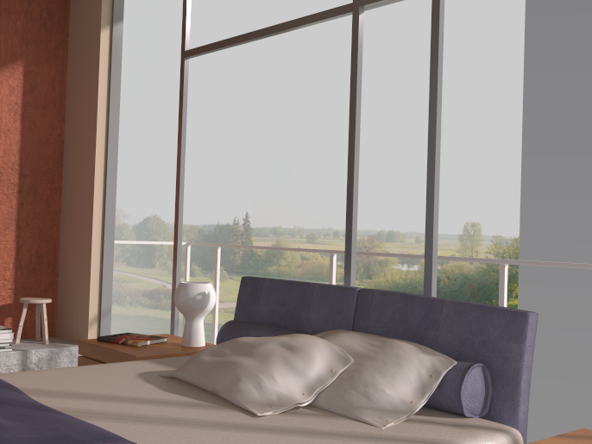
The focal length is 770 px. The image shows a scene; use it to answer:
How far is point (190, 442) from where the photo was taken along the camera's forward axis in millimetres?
2224

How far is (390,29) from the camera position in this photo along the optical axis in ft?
75.7

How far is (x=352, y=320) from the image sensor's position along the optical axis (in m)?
3.31

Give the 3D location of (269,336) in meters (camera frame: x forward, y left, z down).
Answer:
(3.41, 0.12, 0.51)

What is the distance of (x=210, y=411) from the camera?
2619mm

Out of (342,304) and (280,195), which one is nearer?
(342,304)

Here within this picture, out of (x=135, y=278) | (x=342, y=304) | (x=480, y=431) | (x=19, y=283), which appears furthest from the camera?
(x=135, y=278)

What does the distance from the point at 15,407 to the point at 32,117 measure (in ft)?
13.6

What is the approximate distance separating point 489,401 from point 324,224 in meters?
20.2

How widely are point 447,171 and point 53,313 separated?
18.1m

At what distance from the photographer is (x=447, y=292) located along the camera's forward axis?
23.0 m

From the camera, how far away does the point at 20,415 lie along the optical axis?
2.37 metres

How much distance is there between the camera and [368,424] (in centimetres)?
250

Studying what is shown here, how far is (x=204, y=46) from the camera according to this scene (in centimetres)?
509

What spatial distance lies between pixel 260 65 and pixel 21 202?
17444 millimetres

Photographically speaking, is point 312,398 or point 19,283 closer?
point 312,398

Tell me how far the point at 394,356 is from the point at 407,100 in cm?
2092

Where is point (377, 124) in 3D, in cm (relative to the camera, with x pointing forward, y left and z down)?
(2301, -246, -294)

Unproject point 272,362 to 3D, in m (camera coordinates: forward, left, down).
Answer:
(2.82, 0.09, 0.52)

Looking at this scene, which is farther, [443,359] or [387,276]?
[387,276]

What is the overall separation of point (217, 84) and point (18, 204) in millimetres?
17238

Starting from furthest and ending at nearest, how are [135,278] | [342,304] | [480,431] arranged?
1. [135,278]
2. [342,304]
3. [480,431]

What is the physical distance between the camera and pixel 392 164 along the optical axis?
23.0 m
